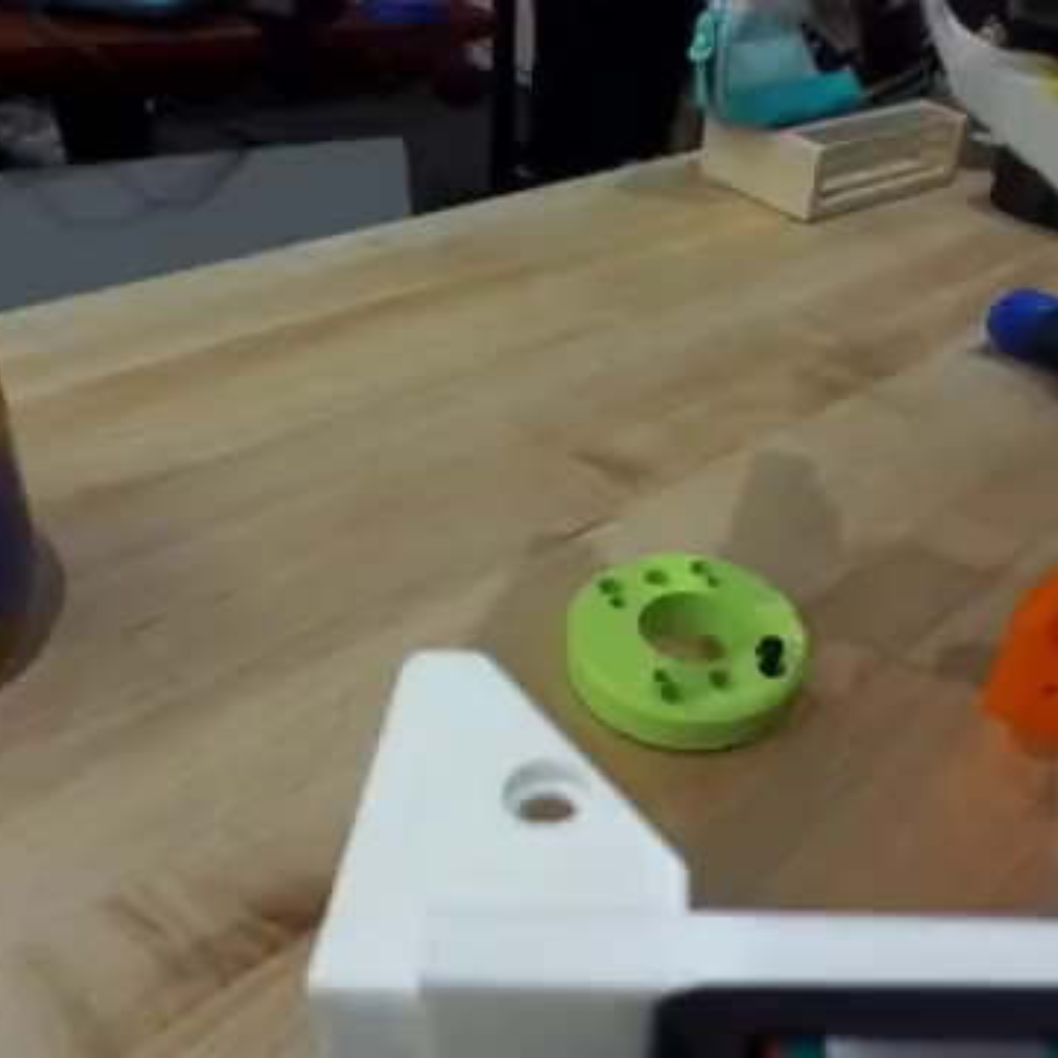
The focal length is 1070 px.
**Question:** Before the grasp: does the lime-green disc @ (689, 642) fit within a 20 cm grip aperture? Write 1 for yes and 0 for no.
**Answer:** 1

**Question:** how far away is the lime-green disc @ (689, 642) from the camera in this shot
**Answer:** about 40.9 cm

